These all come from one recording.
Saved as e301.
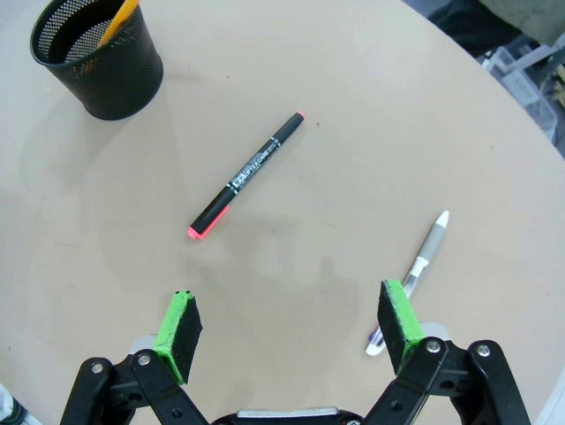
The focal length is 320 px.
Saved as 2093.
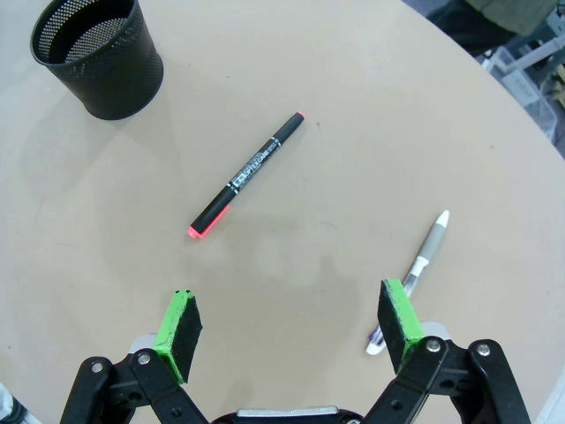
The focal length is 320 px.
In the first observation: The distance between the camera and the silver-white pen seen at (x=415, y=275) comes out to 10 inches.
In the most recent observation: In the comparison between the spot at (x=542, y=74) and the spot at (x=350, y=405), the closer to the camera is the spot at (x=350, y=405).
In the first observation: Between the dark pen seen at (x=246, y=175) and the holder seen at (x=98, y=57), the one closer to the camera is the holder.
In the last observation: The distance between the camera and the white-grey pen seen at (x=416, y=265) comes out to 10 inches.
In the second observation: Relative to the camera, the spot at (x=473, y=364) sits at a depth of 3 inches.
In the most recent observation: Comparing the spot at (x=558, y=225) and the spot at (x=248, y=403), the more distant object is the spot at (x=558, y=225).
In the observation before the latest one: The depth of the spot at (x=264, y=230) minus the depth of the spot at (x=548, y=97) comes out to -43 inches.
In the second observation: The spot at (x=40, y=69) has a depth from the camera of 9 inches.
